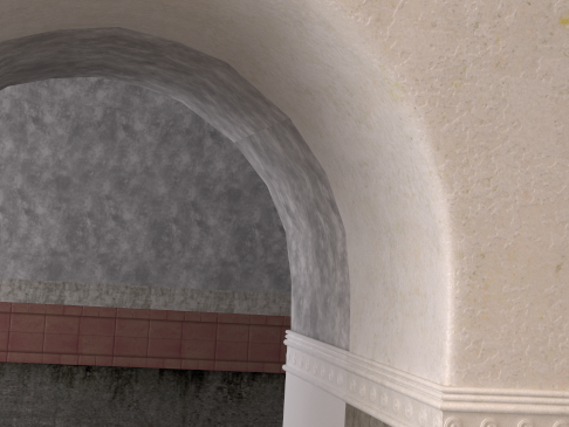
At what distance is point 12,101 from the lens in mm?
11103

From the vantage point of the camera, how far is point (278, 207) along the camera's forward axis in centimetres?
690

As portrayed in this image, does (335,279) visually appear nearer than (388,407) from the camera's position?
No

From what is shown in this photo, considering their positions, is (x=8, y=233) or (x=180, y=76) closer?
(x=180, y=76)

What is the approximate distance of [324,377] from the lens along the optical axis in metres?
6.00

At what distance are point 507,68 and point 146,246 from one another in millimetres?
8480

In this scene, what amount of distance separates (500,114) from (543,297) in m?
0.82

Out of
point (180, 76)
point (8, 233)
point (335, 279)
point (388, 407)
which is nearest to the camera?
point (388, 407)

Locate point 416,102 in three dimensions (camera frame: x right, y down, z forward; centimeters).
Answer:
(52, -44, 411)

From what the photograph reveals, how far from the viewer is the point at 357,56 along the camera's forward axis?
13.6 ft

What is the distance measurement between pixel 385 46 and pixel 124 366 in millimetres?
8910

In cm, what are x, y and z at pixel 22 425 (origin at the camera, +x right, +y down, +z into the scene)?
(-299, 241, 1196)

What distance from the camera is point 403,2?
3.91m

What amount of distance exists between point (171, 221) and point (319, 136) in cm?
704

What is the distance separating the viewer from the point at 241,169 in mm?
12111

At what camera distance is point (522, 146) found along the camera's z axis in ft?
14.0

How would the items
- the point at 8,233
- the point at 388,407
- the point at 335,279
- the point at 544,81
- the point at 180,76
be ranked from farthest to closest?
1. the point at 8,233
2. the point at 180,76
3. the point at 335,279
4. the point at 388,407
5. the point at 544,81

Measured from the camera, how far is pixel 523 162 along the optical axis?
4.31 meters

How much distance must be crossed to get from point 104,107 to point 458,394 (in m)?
7.70

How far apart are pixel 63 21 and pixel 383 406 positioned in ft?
8.00

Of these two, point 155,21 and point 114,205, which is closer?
point 155,21

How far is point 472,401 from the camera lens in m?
4.40

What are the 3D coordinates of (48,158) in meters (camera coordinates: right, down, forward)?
(-2.66, -0.62, 11.60)
